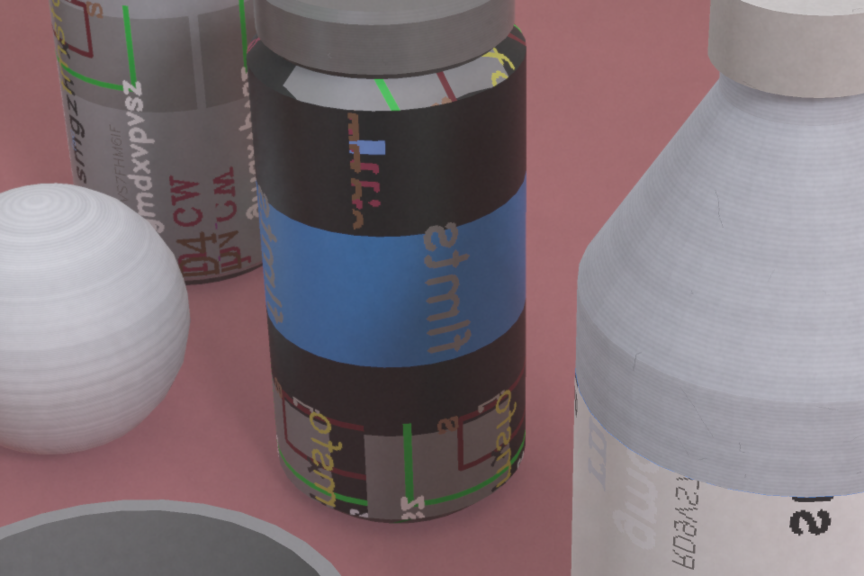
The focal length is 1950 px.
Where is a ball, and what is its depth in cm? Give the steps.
Pixel: (83, 319)
Edge pixels: (95, 191), (95, 446)
Span in pixels = 446 - 191 = 255 px
Actual span ≈ 6.2 cm
Depth = focal length · actual span / span in pixels = 1950 · 6.2 / 255 = 47.4 cm
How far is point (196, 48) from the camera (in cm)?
51.6
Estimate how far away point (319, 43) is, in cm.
39.8
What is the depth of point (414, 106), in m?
0.400
